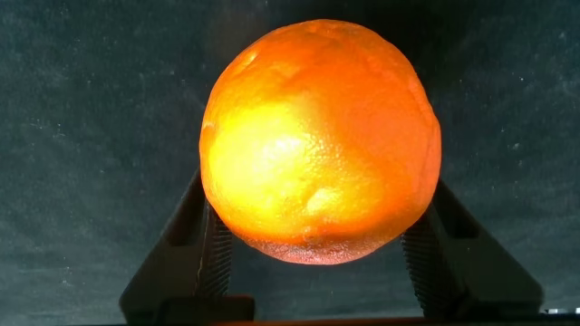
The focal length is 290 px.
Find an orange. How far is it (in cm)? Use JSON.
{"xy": [321, 139], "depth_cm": 6.1}
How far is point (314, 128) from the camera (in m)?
0.061
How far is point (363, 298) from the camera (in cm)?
23.9
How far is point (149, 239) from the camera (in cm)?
17.5
